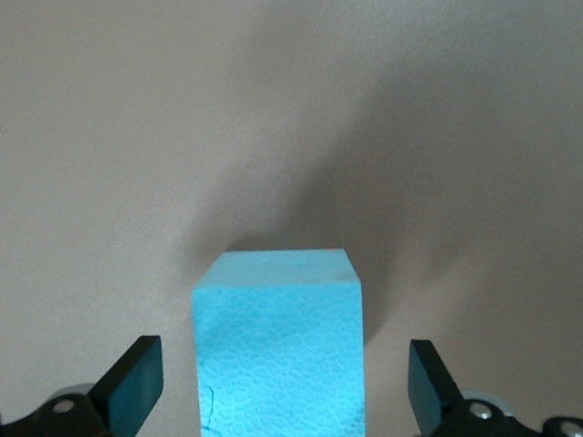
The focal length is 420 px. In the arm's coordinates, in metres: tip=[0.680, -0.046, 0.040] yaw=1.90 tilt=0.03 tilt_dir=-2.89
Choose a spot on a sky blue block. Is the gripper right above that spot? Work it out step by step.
Sky blue block: at (279, 347)
Spot straight below the gripper: (285, 360)
Gap right in the picture ≈ 0.000 m
Gap up in the picture ≈ 0.019 m
Picture right, in the arm's axes = (cos(yaw), sin(yaw)) = (cos(1.90), sin(1.90)) = (-0.323, 0.946)
Picture up, in the arm's axes = (-sin(yaw), cos(yaw)) = (-0.946, -0.323)
Move = gap right × picture right + gap up × picture up = 0.000 × (-0.323, 0.946) + 0.019 × (-0.946, -0.323) = (-0.018, -0.006) m
Target = tip + move = (0.680, -0.046) + (-0.018, -0.006) = (0.662, -0.052) m
Length of the move = √((-0.018)² + (-0.006)²) = 0.019 m
Lined up (within 0.02 m)? 0.019 < 0.02, so yes
